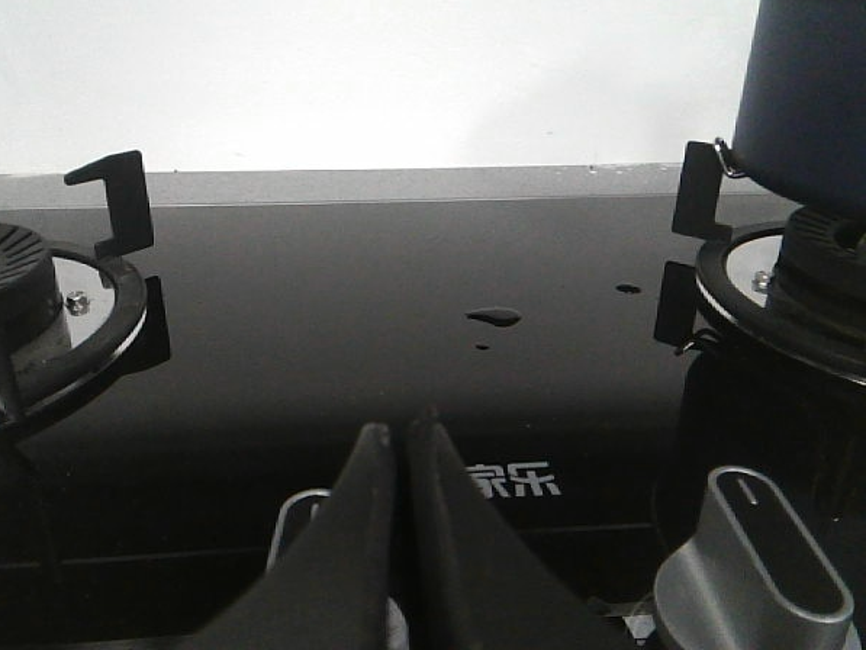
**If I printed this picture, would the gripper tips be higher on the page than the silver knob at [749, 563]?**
Yes

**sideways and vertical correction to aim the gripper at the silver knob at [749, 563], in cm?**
7.3 cm right and 3.8 cm down

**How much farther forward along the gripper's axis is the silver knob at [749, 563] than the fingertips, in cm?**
Roughly 2.2 cm

